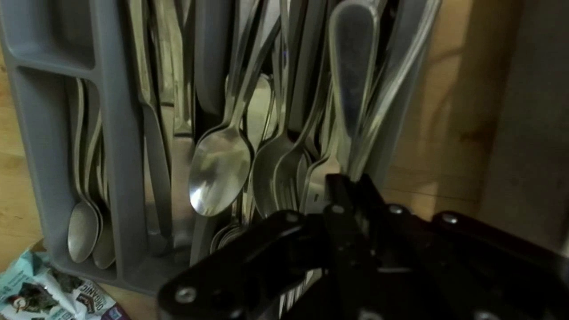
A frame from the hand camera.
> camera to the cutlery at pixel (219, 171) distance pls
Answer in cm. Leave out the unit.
22.6
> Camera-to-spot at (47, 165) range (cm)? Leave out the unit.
25.8
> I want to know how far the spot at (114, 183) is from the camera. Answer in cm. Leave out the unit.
24.1
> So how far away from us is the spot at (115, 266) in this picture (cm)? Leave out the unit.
29.3
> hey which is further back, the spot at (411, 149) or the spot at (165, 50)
spot at (411, 149)
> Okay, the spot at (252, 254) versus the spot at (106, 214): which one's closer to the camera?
spot at (252, 254)
